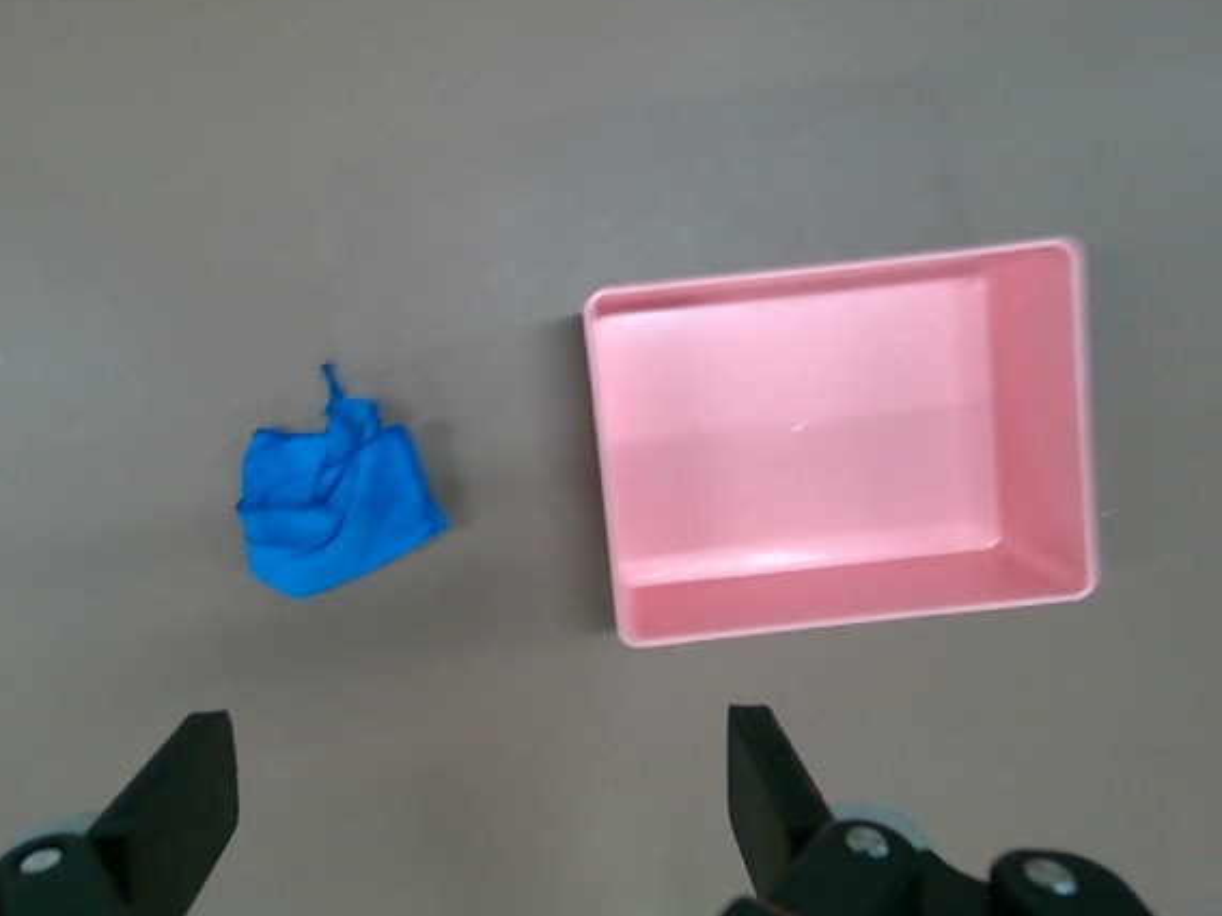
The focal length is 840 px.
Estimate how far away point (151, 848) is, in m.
0.118
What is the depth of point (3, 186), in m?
0.640
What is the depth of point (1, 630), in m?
0.678
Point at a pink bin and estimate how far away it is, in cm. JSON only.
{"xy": [841, 442], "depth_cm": 64.2}
